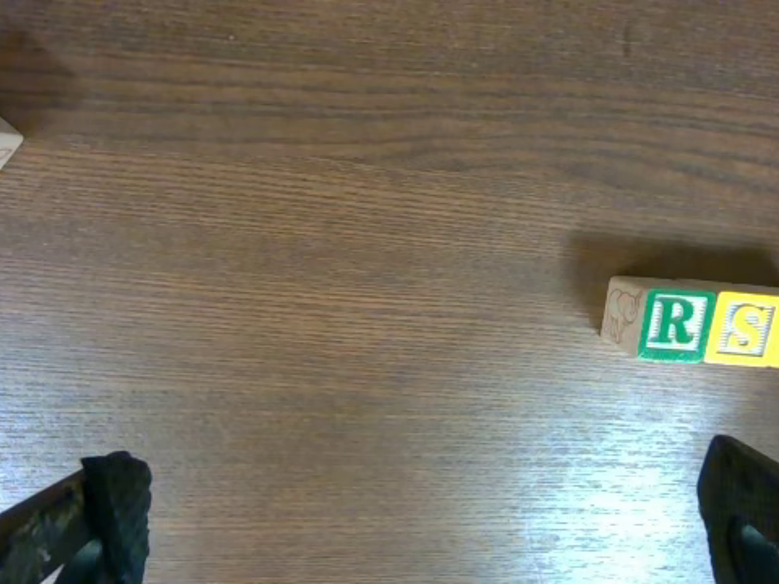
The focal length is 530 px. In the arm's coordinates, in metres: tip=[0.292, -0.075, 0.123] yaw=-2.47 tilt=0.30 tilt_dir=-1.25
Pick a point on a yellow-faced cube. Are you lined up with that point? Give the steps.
Yellow-faced cube: pixel (748, 326)
Where the gripper would land: (372, 318)
Offset right in the picture ≈ 0.152 m
Offset up in the picture ≈ 0.002 m
Picture right, in the arm's axes = (cos(yaw), sin(yaw)) = (cos(-2.47), sin(-2.47)) = (-0.783, -0.622)
Picture up, in the arm's axes = (-sin(yaw), cos(yaw)) = (0.622, -0.783)
Move = offset right × picture right + offset up × picture up = 0.152 × (-0.783, -0.622) + 0.002 × (0.622, -0.783) = (-0.118, -0.096) m
Goal = tip + move = (0.292, -0.075) + (-0.118, -0.096) = (0.174, -0.171) m
Length of the move = √((-0.118)² + (-0.096)²) = 0.152 m
Lined up (within 0.02 m)? 0.152 ≥ 0.02, so no
